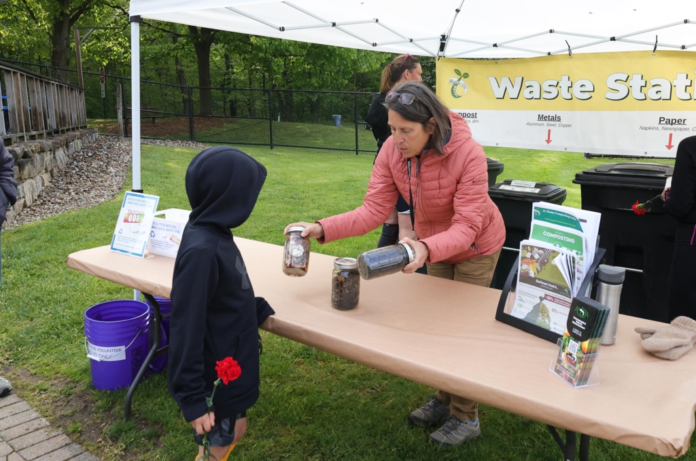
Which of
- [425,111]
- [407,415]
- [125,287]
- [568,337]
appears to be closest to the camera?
[568,337]

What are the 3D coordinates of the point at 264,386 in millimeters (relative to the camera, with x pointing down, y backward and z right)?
(941, -3201, -505)

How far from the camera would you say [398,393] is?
10.4ft

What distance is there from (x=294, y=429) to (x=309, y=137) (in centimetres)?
1339

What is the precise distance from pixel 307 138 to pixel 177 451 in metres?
13.4

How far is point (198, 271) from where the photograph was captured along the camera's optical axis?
165 cm

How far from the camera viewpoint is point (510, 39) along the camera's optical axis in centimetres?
480

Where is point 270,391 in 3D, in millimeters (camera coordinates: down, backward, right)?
(953, -3145, -460)

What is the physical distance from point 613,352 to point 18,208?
695cm

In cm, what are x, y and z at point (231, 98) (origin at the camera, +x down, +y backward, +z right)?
(-479, -1931, -423)

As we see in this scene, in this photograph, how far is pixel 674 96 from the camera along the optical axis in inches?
164

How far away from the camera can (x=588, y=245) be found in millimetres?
1736

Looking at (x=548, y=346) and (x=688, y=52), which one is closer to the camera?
(x=548, y=346)

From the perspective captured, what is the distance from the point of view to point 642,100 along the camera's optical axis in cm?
432

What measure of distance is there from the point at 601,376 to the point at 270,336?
8.82 ft

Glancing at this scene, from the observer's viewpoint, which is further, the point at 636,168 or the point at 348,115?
the point at 348,115

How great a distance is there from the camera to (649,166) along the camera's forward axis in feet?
12.1

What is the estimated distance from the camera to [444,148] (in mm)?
2273

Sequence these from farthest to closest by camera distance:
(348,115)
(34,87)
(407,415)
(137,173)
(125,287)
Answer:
(348,115)
(34,87)
(125,287)
(137,173)
(407,415)

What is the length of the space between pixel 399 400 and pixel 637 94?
3.20 m

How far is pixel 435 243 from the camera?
6.98 feet

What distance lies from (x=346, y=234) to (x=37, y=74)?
8454mm
